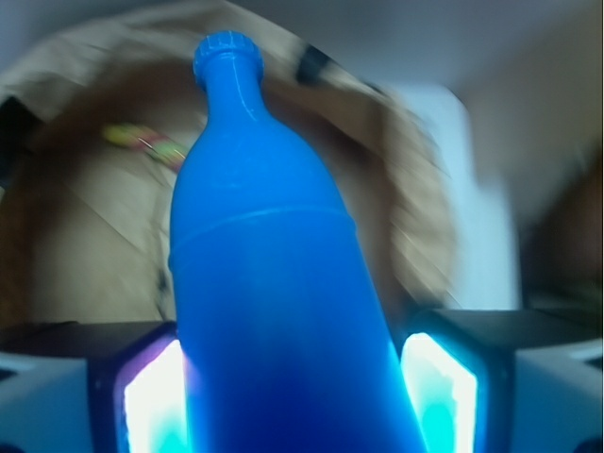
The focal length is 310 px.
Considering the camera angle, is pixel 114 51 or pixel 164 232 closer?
pixel 114 51

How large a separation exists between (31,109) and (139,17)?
64 millimetres

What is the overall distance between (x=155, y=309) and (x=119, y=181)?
9.4cm

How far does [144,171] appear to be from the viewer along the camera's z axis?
21.9cm

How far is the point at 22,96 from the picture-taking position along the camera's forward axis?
0.403 ft

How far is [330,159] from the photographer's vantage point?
0.765ft

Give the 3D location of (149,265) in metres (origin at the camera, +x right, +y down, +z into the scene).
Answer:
(-0.097, 0.025, 0.218)

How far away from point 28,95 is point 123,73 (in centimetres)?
4.2

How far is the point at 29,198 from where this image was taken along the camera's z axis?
205mm

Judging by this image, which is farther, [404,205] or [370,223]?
[370,223]

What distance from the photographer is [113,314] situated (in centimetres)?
21.4

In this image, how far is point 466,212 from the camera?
0.835 ft

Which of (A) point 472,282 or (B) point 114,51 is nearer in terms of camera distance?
(B) point 114,51

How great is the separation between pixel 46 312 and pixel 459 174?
1.096 ft

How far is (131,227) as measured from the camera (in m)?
0.217

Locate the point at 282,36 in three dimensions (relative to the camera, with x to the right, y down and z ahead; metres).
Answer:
(-0.002, -0.085, 0.132)

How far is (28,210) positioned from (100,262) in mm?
62

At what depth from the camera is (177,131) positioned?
0.700ft

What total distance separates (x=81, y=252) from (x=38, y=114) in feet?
0.357

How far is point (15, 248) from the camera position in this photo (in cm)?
19.9

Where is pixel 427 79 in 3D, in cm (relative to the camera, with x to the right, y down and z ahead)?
(11.8, -12.6, 25.2)
